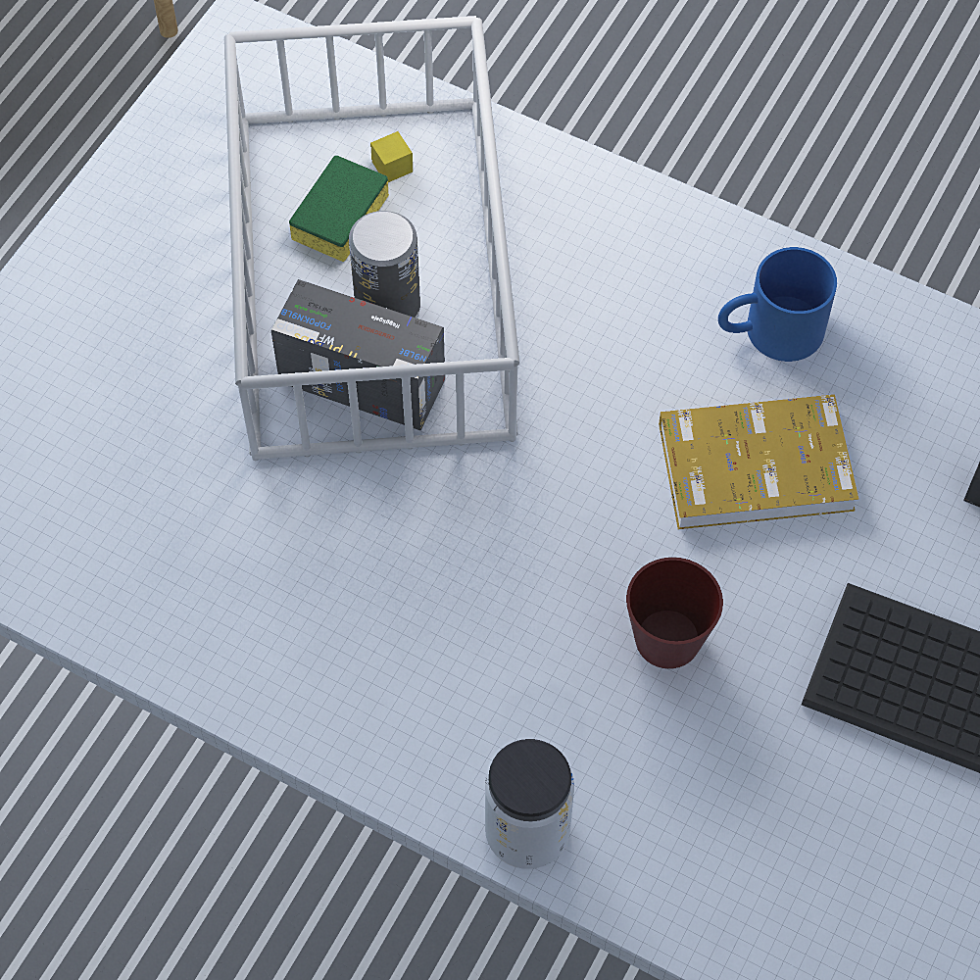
the sponge at (337,206) camera distance: 7.1ft
the point at (208,646) depth (from camera): 6.4ft
3D distance between the can at (385,262) and the point at (640,273): 1.0ft
dist the jar at (528,804) to the box at (358,343): 1.6ft
foreground pick, the jar at (528,804) vs the can at (385,262): the jar
